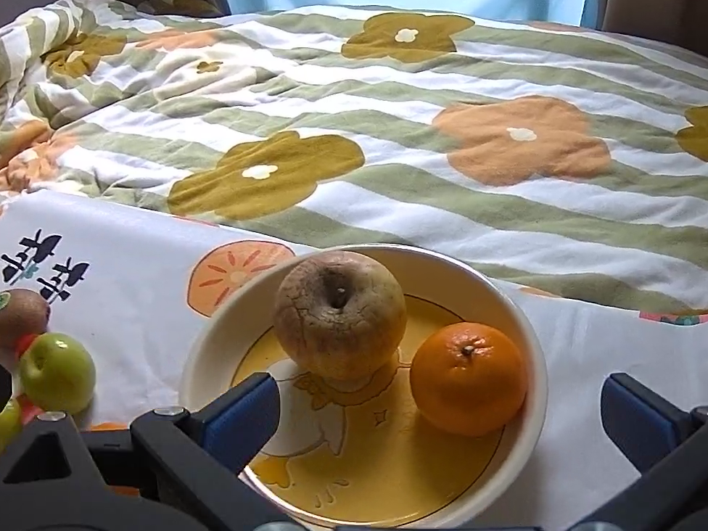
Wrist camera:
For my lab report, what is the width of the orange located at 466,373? 0.059 meters
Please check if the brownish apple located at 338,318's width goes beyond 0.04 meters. yes
